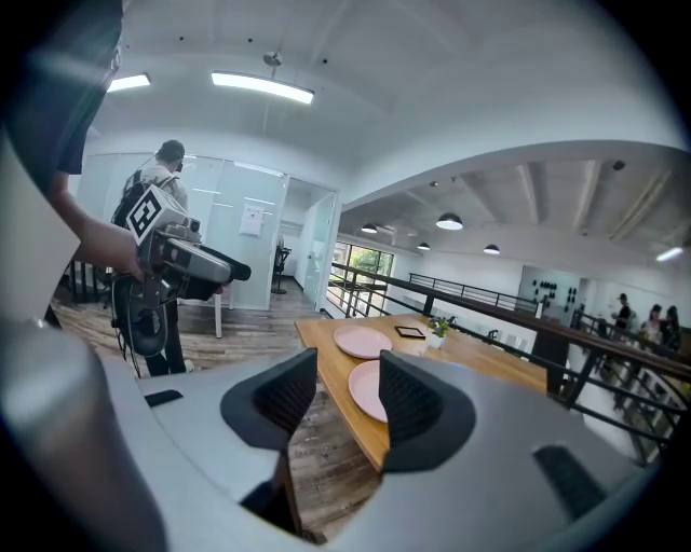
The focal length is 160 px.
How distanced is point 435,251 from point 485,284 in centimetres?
241.3

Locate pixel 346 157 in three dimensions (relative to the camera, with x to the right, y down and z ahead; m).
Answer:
(-0.036, -2.214, 2.744)

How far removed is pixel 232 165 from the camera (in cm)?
196.8

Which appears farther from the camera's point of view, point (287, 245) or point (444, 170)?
point (287, 245)

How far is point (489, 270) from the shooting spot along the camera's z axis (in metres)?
4.473

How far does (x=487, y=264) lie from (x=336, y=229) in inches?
204.03

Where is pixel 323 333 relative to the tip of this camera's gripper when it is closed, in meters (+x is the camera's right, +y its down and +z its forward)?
(-0.106, 0.223, 0.619)

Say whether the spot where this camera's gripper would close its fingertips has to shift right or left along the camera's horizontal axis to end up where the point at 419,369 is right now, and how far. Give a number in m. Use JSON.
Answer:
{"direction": "right", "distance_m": 0.043}

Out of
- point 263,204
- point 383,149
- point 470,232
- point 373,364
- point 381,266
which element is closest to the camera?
point 373,364

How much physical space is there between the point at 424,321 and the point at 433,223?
5.929 meters

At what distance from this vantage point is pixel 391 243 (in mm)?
5806

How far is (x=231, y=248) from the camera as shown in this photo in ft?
7.311

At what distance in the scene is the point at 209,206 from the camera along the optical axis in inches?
76.60

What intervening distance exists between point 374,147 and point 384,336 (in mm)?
2861

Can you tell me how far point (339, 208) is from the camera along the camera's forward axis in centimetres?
293.0

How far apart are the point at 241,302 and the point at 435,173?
3218 millimetres

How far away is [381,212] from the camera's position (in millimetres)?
5835

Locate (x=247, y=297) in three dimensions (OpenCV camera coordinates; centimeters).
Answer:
(-166.6, 38.7, 247.0)

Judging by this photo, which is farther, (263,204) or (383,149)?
(263,204)

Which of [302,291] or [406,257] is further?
[406,257]

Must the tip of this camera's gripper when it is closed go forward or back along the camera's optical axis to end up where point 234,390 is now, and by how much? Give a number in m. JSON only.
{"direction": "back", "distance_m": 0.065}

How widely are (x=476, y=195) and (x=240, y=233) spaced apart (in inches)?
209.37

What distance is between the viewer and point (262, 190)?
227.9 centimetres

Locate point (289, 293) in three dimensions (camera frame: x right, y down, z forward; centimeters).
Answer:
(-142.2, 49.0, 387.5)

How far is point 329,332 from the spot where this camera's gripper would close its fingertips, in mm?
685

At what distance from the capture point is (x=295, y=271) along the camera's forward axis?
17.316 ft

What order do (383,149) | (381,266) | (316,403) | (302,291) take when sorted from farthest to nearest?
1. (381,266)
2. (302,291)
3. (383,149)
4. (316,403)
